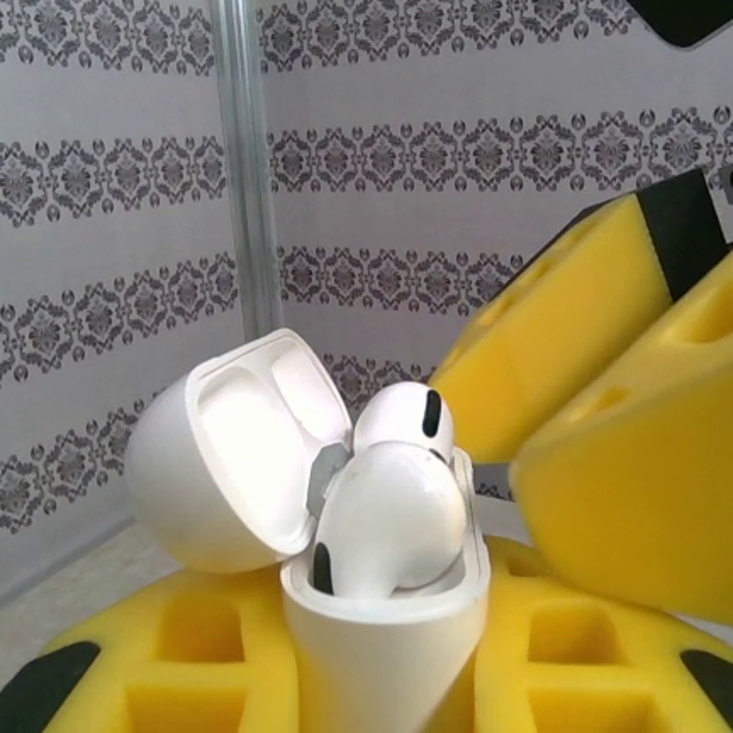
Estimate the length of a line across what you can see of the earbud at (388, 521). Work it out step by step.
Physical size ≈ 1.4 cm
Edges: (323, 514), (463, 530)
Size in pixels = sqrt((463 - 323)^2 + (530 - 514)^2) = 141 px
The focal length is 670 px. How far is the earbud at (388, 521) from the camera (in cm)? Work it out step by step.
Distance = focal length * physical size / size in pixels = 670 * 1.4 / 141 = 6.7 cm
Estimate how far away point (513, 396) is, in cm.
12.9
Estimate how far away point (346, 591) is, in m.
0.07
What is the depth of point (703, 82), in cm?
55.3
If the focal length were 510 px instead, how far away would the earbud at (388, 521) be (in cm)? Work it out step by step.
Distance = focal length * physical size / size in pixels = 510 * 1.4 / 141 = 5.1 cm
